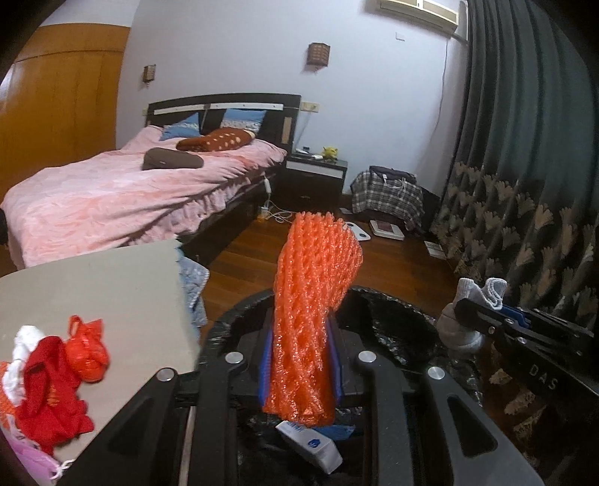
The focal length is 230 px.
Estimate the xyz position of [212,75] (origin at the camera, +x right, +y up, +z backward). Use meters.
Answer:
(-0.913, 1.881, -1.718)

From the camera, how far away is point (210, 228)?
105.4 cm

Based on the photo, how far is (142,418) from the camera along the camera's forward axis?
0.144 feet

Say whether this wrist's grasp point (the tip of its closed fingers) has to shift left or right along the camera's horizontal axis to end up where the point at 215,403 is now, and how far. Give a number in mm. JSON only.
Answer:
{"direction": "left", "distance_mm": 25}

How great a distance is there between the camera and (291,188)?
1.819m

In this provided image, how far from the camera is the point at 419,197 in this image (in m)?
1.737

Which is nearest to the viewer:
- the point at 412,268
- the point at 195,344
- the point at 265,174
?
the point at 195,344

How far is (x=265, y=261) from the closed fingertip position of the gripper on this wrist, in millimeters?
1156

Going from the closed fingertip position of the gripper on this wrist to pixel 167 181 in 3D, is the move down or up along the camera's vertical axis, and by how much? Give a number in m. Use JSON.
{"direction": "up", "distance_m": 0.330}

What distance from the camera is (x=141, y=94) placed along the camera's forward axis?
1.883 m

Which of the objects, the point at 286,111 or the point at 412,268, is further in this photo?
the point at 286,111

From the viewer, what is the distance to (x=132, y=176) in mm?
726

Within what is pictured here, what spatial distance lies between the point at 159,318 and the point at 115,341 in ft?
0.240

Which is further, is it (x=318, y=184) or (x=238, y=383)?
(x=318, y=184)

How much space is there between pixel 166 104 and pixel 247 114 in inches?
46.76

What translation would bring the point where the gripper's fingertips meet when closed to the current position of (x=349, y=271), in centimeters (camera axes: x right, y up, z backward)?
(3.2, 2.4, -1.5)

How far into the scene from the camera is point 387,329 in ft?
1.128

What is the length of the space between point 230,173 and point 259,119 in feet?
3.232

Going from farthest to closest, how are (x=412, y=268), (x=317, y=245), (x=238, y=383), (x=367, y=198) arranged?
(x=367, y=198)
(x=412, y=268)
(x=317, y=245)
(x=238, y=383)

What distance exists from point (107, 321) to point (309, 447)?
31.3cm

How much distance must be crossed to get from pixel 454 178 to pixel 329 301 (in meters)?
1.941

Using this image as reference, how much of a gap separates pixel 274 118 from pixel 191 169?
1.269 metres

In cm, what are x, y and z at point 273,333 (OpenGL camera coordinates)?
(-1.2, -3.5, -9.8)

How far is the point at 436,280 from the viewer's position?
51.98 inches

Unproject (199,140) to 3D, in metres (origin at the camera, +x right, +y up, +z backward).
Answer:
(-0.706, 0.810, -1.357)

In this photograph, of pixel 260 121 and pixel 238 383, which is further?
pixel 260 121

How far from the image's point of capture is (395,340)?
0.335 meters
